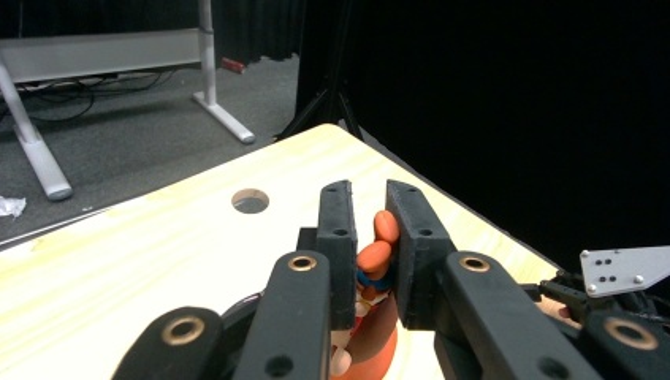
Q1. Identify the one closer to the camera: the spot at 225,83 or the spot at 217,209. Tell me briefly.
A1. Should be the spot at 217,209.

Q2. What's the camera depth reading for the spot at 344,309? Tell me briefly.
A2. Maybe 8.2 cm.

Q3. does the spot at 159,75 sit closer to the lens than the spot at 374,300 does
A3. no

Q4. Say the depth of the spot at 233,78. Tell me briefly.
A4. Maybe 214.1 cm.

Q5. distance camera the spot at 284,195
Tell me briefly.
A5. Approximately 47.9 cm.

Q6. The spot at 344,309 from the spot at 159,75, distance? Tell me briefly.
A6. ~224.4 cm

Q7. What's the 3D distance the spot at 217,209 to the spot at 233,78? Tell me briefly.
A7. ~191.5 cm

